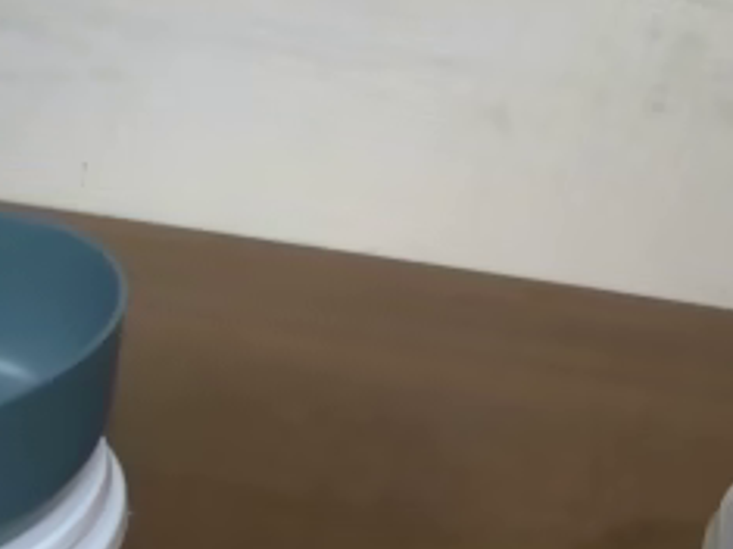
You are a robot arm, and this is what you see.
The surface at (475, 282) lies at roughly 61.8 centimetres from the camera.
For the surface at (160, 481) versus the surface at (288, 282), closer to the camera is the surface at (160, 481).
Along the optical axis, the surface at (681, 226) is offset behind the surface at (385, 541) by 20.3 centimetres.
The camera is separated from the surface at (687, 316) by 59.0 centimetres.
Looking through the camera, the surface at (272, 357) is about 52.2 centimetres away.
